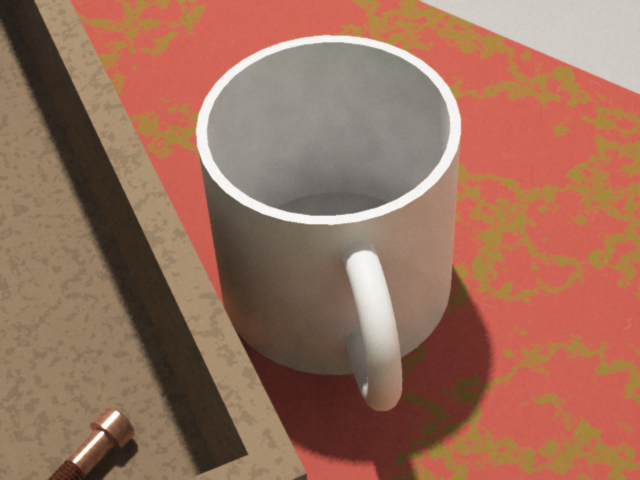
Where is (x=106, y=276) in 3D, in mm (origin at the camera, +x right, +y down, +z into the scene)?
(-74, 13, 442)

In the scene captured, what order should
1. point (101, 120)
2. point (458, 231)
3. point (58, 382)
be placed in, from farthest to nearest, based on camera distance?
point (458, 231) → point (58, 382) → point (101, 120)

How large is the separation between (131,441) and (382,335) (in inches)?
3.82

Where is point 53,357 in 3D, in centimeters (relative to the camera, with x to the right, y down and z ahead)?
(-8.8, 3.9, 42.1)

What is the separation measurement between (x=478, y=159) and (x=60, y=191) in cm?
15.4

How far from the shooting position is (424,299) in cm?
40.5

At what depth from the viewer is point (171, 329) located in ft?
1.246

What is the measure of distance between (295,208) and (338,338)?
7.2cm

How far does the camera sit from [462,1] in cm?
172.3

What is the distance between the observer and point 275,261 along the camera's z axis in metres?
0.377

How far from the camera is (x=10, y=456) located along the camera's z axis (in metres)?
0.398

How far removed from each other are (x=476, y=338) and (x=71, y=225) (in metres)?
0.149

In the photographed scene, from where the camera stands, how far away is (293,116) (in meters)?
0.429

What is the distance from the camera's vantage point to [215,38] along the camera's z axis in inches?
20.60

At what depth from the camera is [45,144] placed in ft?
1.589

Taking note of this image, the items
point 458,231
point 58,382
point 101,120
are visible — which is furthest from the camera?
point 458,231

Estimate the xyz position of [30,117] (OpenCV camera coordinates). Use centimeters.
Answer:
(-11.1, -4.7, 49.4)

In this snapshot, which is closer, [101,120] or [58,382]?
[101,120]

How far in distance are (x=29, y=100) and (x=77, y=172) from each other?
4.6 centimetres

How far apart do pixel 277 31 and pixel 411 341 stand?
0.167 m

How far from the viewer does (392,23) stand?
525mm

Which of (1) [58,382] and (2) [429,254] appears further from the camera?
(1) [58,382]
